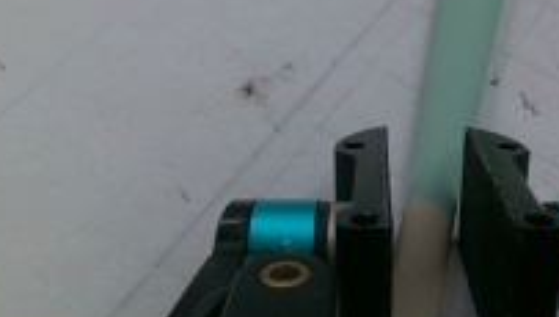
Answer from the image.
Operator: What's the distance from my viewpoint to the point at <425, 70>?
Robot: 12.8 cm
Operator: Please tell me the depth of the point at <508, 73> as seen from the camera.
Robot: 12.5 cm
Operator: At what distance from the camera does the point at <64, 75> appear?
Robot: 13.7 cm
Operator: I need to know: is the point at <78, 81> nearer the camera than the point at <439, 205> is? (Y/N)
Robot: N
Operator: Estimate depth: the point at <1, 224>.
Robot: 12.0 cm
